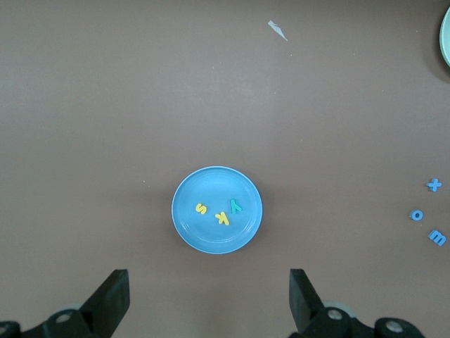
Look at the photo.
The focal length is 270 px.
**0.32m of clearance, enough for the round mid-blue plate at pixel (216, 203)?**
yes

